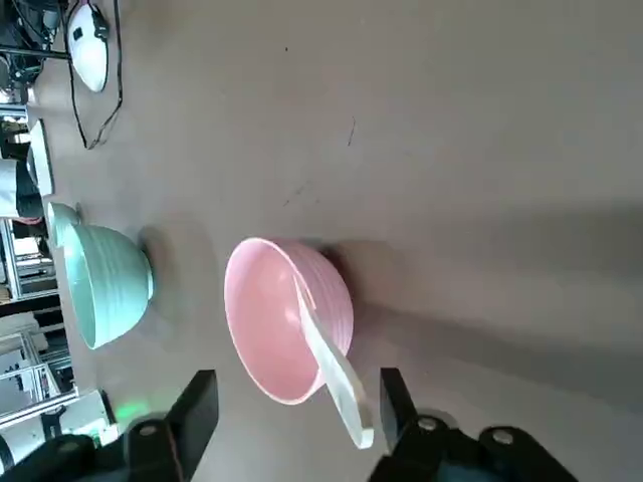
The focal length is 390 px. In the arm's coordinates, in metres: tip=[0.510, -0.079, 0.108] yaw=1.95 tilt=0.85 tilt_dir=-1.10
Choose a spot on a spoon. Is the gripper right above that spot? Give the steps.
Spoon: pixel (345, 386)
Spot straight below the gripper: (452, 310)
Gap right in the picture ~ 0.005 m, after correcting for the viewing angle (in raw pixels, the point is left of the landing spot)
Gap up in the picture ~ -0.009 m
Picture right, in the arm's axes = (cos(yaw), sin(yaw)) = (cos(1.95), sin(1.95)) = (-0.370, 0.929)
Picture up, in the arm's axes = (-sin(yaw), cos(yaw)) = (-0.929, -0.370)
Move = gap right * picture right + gap up * picture up = 0.005 * (-0.370, 0.929) + (-0.009) * (-0.929, -0.370) = (0.007, 0.008) m
New position = tip + move = (0.510, -0.079) + (0.007, 0.008) = (0.517, -0.071) m
Distance to move = sqrt(0.007**2 + 0.008**2) = 0.011 m
Lined up (within 0.02 m)? 0.011 < 0.02, so yes
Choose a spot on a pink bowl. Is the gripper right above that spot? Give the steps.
Pink bowl: pixel (262, 308)
Spot straight below the gripper: (452, 310)
Gap right in the picture ~ -0.155 m
Gap up in the picture ~ -0.033 m
Picture right, in the arm's axes = (cos(yaw), sin(yaw)) = (cos(1.95), sin(1.95)) = (-0.370, 0.929)
Picture up, in the arm's axes = (-sin(yaw), cos(yaw)) = (-0.929, -0.370)
Move = gap right * picture right + gap up * picture up = -0.155 * (-0.370, 0.929) + (-0.033) * (-0.929, -0.370) = (0.088, -0.132) m
New position = tip + move = (0.510, -0.079) + (0.088, -0.132) = (0.598, -0.211) m
Distance to move = sqrt(0.088**2 + (-0.132)**2) = 0.159 m
Lined up (within 0.02 m)? 0.159 >= 0.02, so no
